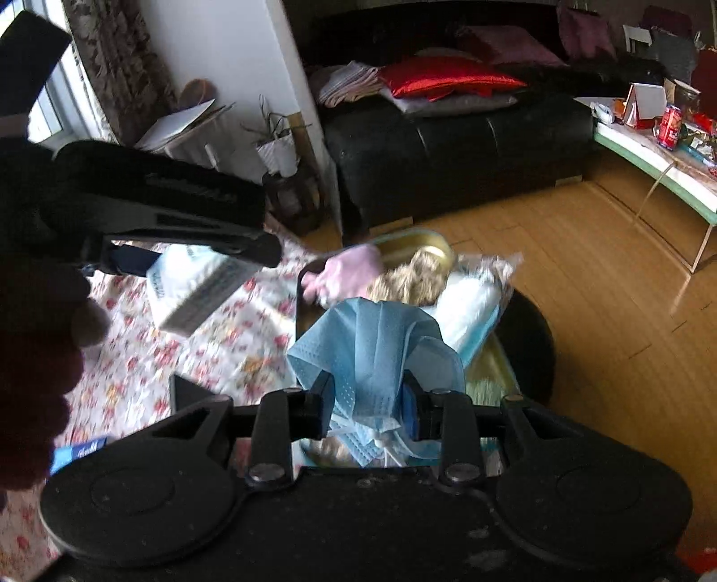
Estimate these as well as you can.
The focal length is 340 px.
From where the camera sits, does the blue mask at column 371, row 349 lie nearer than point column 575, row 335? Yes
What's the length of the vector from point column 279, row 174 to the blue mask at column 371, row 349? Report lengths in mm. 1074 mm
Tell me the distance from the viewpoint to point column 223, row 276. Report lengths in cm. 14.5 cm
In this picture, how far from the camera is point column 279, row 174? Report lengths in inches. 42.2 in
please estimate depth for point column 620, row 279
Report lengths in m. 0.744 m
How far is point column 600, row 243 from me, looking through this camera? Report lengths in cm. 85.3 cm
